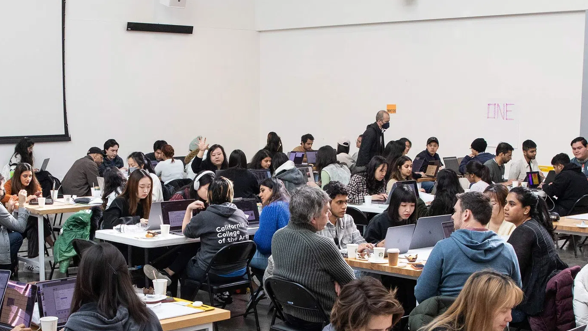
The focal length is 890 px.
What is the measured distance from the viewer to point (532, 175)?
10.6 metres

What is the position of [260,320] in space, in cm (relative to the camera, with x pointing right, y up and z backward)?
(-30, -138, -789)

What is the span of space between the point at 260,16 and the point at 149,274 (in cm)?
1091

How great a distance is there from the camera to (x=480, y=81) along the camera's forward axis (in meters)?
13.4

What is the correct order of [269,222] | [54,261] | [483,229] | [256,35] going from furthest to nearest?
1. [256,35]
2. [54,261]
3. [269,222]
4. [483,229]

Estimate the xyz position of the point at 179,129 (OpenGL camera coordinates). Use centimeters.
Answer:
(-200, 62, -1550)

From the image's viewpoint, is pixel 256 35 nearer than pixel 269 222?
No

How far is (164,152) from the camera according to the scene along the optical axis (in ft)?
38.2

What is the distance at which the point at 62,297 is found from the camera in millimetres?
4476

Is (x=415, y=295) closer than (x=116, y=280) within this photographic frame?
No

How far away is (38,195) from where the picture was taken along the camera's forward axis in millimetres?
9959

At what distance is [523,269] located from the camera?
18.7 ft

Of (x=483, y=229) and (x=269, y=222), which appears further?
(x=269, y=222)

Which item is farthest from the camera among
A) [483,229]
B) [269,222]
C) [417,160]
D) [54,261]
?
[417,160]

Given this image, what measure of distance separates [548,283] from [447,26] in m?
8.90

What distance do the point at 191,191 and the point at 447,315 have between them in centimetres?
579

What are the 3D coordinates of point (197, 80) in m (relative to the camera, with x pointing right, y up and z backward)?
(-1.70, 1.49, -15.69)

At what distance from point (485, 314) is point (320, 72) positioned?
1184cm

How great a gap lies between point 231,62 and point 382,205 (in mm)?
7284

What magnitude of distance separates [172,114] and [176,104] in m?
0.20

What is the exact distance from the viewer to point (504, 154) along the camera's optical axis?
461 inches

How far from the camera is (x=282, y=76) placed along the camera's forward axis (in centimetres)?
1629

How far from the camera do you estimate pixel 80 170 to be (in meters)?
11.1
